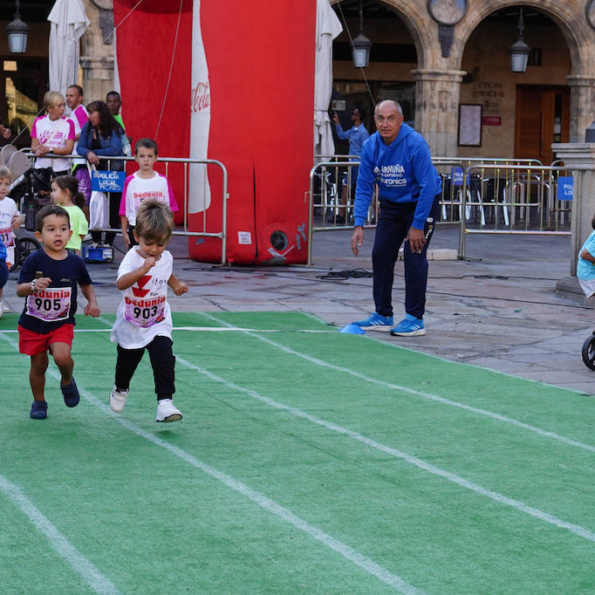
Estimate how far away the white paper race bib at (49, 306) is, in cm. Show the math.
Opposite edges: (26, 304), (71, 304)
Real size ≈ 19.8 cm
Apparent size = 71 - 26 = 45 px
Focal length ≈ 1410 px
Depth = focal length × real size / apparent size = 1410 × 19.8 / 45 = 620.4 cm
